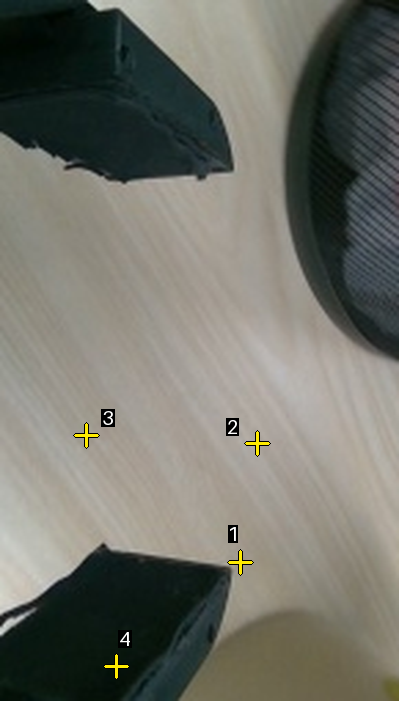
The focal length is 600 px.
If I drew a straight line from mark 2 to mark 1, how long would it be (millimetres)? 54 mm
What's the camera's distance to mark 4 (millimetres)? 76 mm
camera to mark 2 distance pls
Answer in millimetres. 258 mm
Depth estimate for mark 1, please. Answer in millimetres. 266 mm
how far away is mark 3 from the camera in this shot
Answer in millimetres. 217 mm
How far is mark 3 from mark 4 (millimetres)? 144 mm
